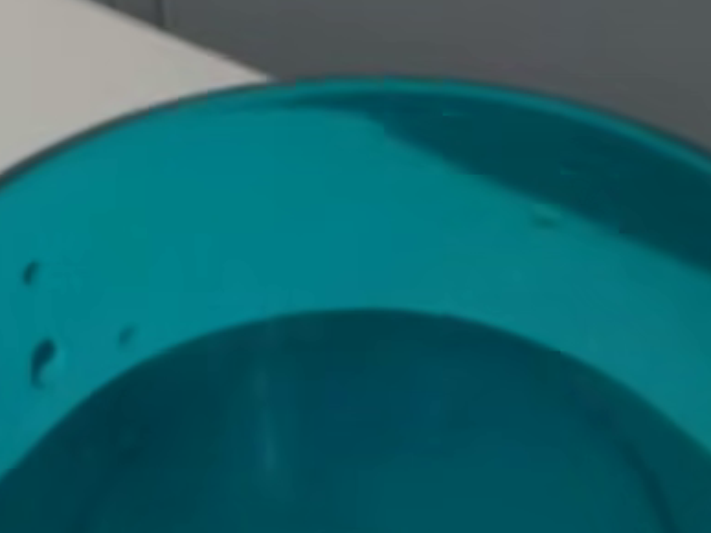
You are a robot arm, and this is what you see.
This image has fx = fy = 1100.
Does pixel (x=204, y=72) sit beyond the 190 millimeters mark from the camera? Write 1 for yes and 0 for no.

1

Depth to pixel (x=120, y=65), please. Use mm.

339 millimeters

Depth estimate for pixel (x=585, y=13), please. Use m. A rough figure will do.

0.42 meters

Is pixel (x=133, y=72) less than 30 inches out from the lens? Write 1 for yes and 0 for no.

1

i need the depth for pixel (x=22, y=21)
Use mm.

359 millimeters

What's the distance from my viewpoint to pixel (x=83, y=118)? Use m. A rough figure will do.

0.32 meters

